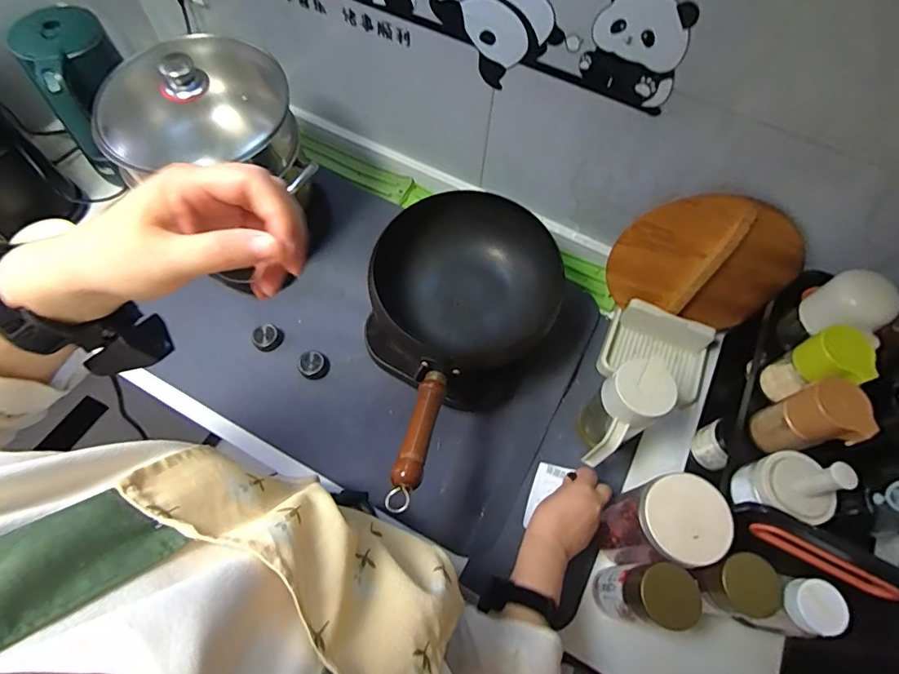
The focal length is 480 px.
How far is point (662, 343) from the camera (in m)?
0.74
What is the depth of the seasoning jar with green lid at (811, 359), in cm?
57.3
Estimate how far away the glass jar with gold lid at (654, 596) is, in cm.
56.0
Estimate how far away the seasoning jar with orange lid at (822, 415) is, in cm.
54.1
